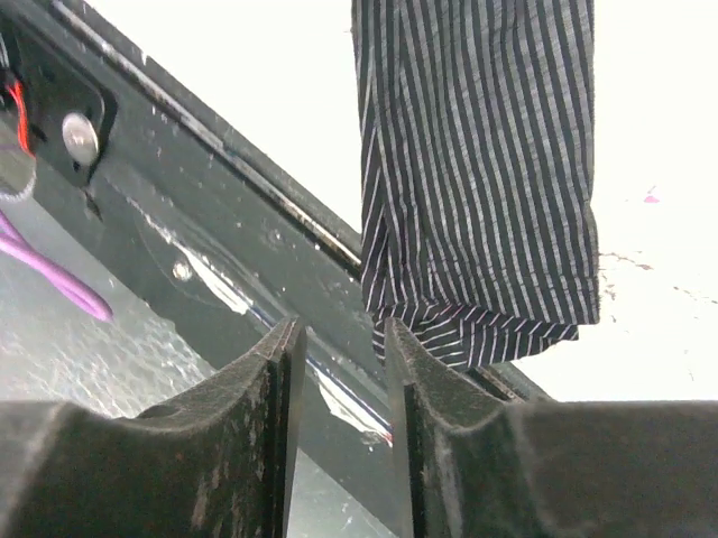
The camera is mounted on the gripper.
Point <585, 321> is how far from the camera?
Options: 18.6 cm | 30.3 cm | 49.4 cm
18.6 cm
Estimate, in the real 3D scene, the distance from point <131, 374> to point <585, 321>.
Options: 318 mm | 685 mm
318 mm
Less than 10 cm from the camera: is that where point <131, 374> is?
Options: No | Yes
No
